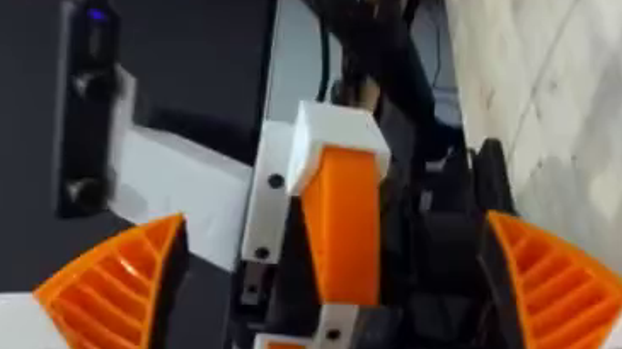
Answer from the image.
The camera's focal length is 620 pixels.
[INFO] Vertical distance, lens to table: 19.8 centimeters
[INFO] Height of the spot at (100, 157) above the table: 28.6 centimeters
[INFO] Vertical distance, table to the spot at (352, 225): 16.1 centimeters
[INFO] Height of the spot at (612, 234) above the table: 0.0 centimeters
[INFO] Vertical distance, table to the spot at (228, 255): 20.6 centimeters
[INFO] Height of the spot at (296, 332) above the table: 16.6 centimeters
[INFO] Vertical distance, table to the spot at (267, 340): 18.1 centimeters
